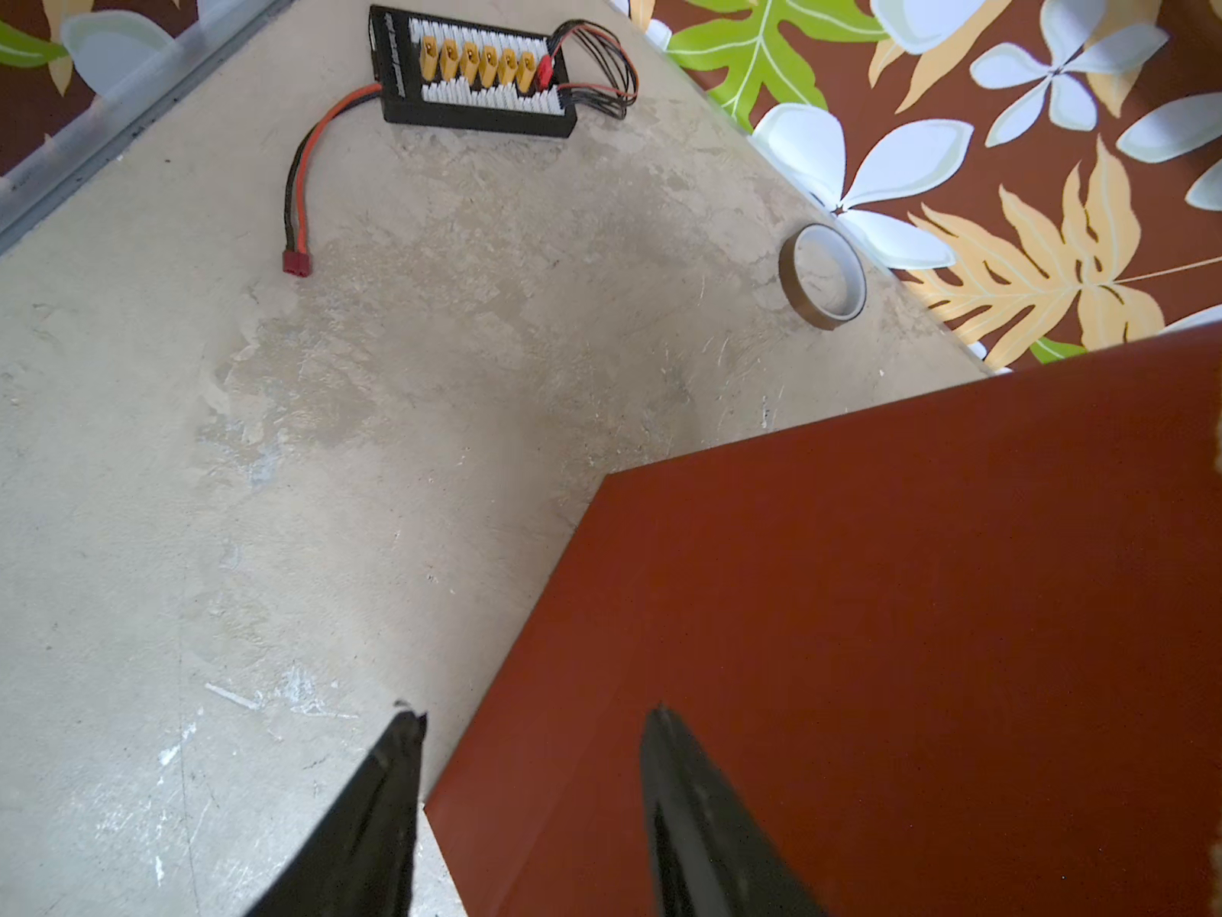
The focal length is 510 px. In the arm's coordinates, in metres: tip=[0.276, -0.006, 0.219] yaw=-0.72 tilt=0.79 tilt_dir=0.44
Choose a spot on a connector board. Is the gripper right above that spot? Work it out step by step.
Connector board: pixel (463, 74)
Spot straight below the gripper: (402, 637)
Error right in the picture: about 0.017 m
Error up in the picture: about 0.342 m
Picture right, in the arm's axes = (cos(yaw), sin(yaw)) = (cos(-0.72), sin(-0.72)) = (0.752, -0.659)
Picture up, in the arm's axes = (-sin(yaw), cos(yaw)) = (0.659, 0.752)
Move = error right * picture right + error up * picture up = 0.017 * (0.752, -0.659) + 0.342 * (0.659, 0.752) = (0.238, 0.246) m
Goal = tip + move = (0.276, -0.006) + (0.238, 0.246) = (0.514, 0.240) m
Distance to move = sqrt(0.238^2 + 0.246^2) = 0.342 m
Lined up (within 0.02 m)? 0.342 >= 0.02, so no
